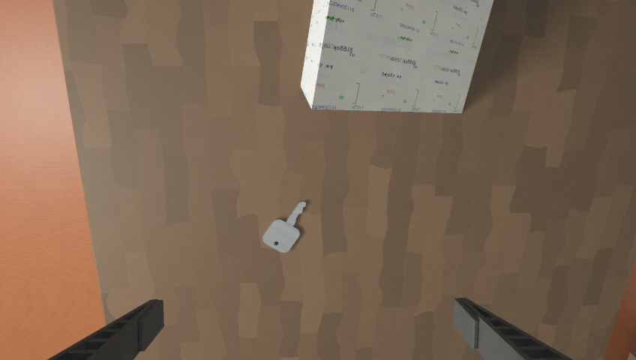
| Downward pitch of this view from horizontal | 71 deg |
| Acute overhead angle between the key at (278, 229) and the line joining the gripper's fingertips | 56 deg |
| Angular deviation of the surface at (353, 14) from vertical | 49 deg |
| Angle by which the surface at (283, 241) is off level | 0 deg |
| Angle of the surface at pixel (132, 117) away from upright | 90 deg |
